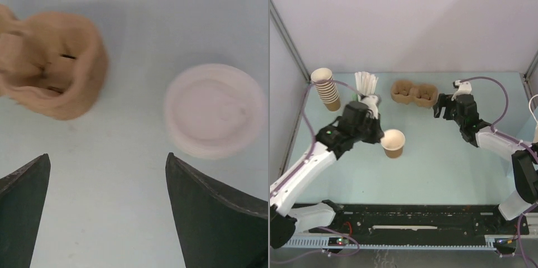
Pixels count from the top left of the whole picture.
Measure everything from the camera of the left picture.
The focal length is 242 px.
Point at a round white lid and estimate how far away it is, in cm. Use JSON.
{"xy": [214, 109], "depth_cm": 24.2}
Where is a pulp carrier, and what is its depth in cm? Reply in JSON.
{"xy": [21, 73], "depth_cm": 27.3}
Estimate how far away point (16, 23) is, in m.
0.272
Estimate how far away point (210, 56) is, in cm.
29.7
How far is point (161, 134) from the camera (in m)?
0.286
